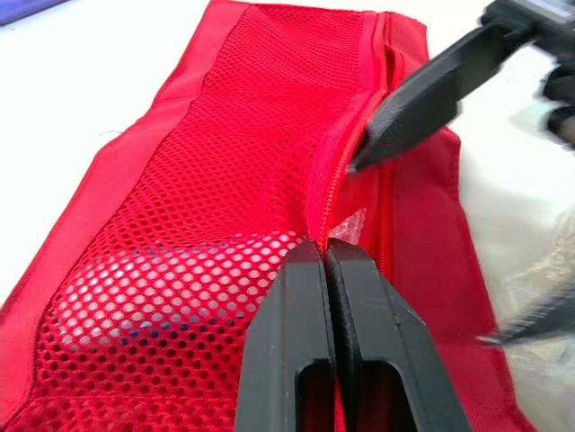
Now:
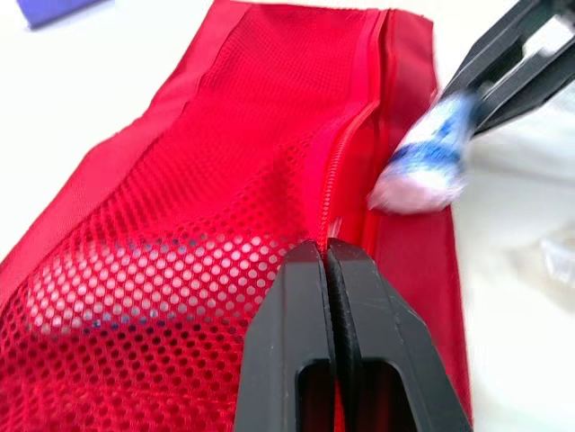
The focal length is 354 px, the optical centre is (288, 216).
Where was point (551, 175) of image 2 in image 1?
[515, 230]
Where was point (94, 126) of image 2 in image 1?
[24, 173]
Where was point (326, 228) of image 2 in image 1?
on the gripper
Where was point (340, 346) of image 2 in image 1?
on the gripper
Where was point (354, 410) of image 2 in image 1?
on the gripper
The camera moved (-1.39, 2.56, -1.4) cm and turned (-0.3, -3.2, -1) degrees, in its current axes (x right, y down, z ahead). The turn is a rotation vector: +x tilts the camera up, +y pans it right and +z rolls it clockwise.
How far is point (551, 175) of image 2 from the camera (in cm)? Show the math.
In image 1: (515, 230)
Lens distortion: small
With the camera's turn undone = (515, 230) rotated by (0.3, 3.2, 1) degrees = (544, 233)
Shift in y = 233 − 175 = 58 px
Pixels from centre = 233 − 216 = 17 px
Depth = (focal length × move down − pixels from centre × move ahead) ÷ shift = (354 × 2.56 − 17 × (-1.4)) ÷ 58 = (906.24 − (-23.8)) ÷ 58 = 930.04 ÷ 58 = 16.0 cm
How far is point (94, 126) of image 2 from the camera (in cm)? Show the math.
In image 1: (24, 173)
Lens distortion: small
With the camera's turn undone = (24, 173) rotated by (0.3, 3.2, 1) degrees = (54, 169)
Shift in y = 169 − 126 = 43 px
Pixels from centre = 169 − 216 = -47 px
Depth = (focal length × move down − pixels from centre × move ahead) ÷ shift = (354 × 2.56 − (-47) × (-1.4)) ÷ 43 = (906.24 − 65.8) ÷ 43 = 840.44 ÷ 43 = 19.5 cm
